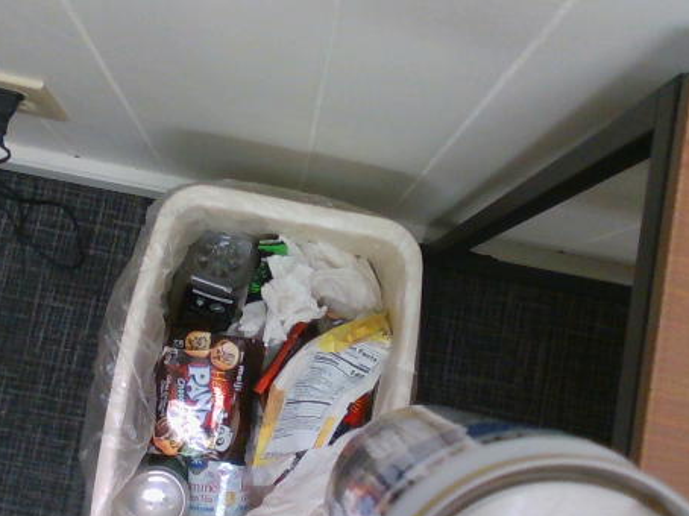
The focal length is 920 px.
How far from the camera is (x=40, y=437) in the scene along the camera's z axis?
1187 millimetres

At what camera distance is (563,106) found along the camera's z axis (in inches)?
25.77

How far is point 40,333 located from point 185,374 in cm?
35.3

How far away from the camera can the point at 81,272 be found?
3.983 ft

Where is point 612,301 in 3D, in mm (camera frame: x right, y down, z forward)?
(376, 60, 1322)

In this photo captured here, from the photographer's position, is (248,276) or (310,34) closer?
(310,34)

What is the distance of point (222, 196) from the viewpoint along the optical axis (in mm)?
919

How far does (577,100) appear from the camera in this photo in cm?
63.6

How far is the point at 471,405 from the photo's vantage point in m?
1.293

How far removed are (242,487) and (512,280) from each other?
0.532 m

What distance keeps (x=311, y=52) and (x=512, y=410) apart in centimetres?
79.1

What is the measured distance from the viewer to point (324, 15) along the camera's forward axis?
573 mm

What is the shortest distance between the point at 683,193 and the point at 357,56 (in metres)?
0.256

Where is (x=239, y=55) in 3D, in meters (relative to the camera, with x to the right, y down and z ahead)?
(-0.078, -0.150, 0.671)

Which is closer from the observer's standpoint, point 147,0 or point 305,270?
point 147,0

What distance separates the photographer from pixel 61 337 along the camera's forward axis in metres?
1.202

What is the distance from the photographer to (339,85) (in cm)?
69.5

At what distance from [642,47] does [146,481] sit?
2.086ft

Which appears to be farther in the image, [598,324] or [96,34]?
[598,324]

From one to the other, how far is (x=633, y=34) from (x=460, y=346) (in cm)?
81.3

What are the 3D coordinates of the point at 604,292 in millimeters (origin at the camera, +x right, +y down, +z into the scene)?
(365, 47, 1319)
